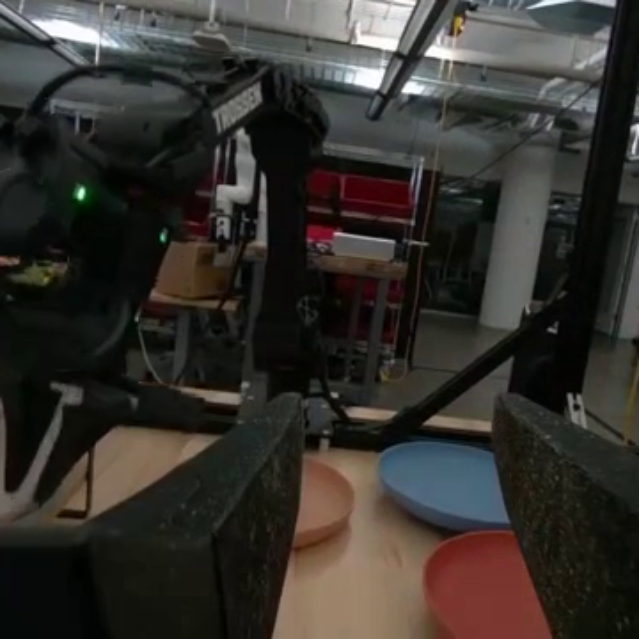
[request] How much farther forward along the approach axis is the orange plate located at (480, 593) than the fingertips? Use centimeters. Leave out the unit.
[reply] 26.4
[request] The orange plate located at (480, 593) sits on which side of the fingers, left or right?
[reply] right
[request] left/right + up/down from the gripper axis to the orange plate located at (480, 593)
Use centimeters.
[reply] right 8.9 and down 30.6
